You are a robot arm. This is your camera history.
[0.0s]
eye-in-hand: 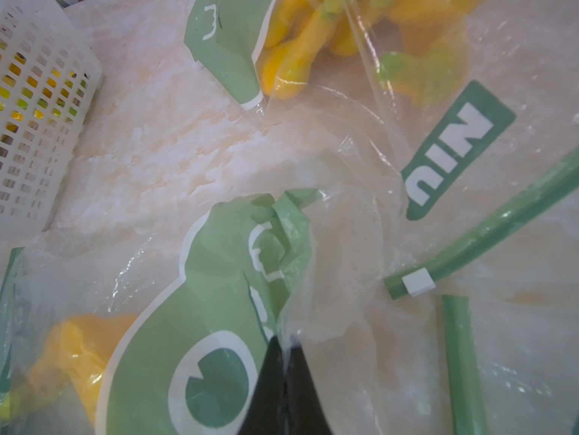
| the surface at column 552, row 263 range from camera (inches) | 5.4 |
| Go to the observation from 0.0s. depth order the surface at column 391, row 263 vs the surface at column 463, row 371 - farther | surface at column 391, row 263 |
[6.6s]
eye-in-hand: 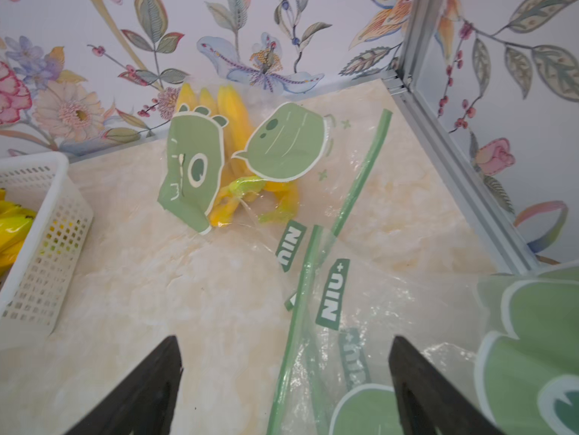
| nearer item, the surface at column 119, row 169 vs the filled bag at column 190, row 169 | filled bag at column 190, row 169 |
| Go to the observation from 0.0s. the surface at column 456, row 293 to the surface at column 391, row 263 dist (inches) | 1.5 |
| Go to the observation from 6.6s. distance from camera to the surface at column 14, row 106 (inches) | 16.9 |
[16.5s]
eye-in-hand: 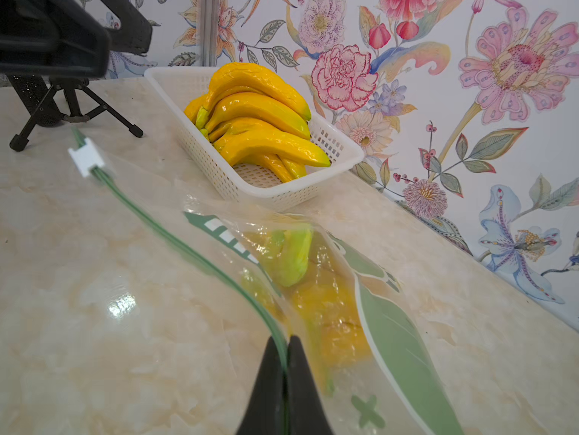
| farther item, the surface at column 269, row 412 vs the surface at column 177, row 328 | surface at column 177, row 328 |
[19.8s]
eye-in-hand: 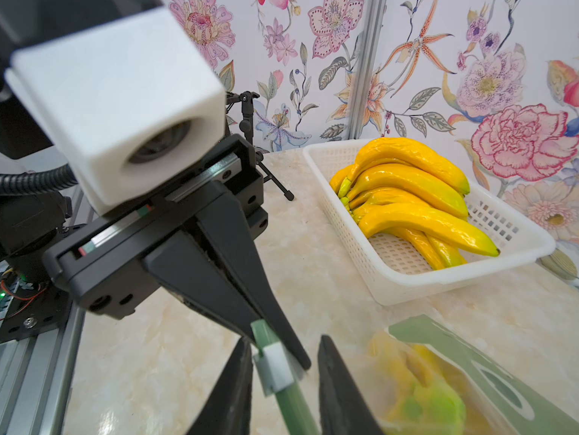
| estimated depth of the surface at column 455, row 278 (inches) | 11.2 |
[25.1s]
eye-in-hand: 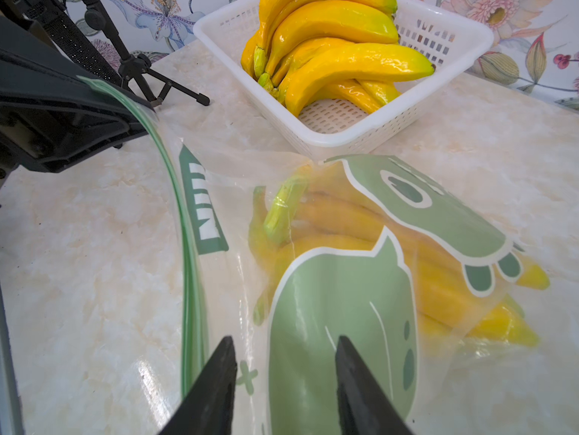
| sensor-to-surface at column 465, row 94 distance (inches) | 15.2 |
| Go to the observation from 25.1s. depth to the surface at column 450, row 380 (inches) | 8.8 |
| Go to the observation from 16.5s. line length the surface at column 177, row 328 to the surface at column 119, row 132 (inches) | 14.9 |
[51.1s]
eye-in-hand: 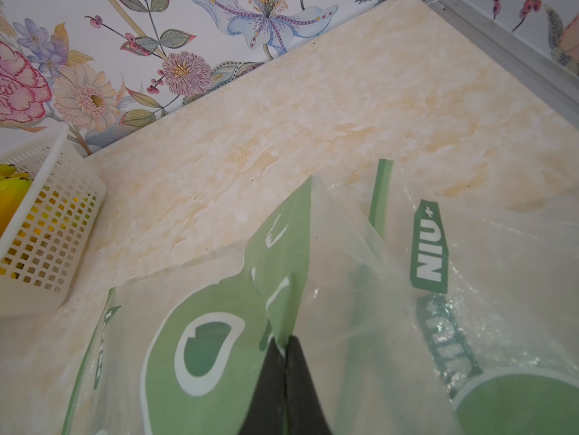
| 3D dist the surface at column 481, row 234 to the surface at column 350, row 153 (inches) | 5.7 |
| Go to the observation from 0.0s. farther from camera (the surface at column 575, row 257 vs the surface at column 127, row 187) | surface at column 127, row 187 |
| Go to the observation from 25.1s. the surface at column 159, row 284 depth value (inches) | 11.7 |
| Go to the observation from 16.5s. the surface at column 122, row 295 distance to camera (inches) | 11.4 |
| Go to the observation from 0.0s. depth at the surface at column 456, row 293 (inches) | 5.8 |
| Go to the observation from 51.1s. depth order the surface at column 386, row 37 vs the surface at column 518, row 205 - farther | surface at column 386, row 37 |
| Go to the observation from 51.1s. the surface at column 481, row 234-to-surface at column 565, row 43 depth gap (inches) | 3.2 |
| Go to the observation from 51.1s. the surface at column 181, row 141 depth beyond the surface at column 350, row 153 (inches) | 5.2 |
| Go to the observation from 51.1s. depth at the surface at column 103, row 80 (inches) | 17.6 |
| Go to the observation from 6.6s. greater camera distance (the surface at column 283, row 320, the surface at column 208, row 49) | surface at column 208, row 49 |
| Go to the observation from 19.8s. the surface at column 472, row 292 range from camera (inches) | 15.7 |
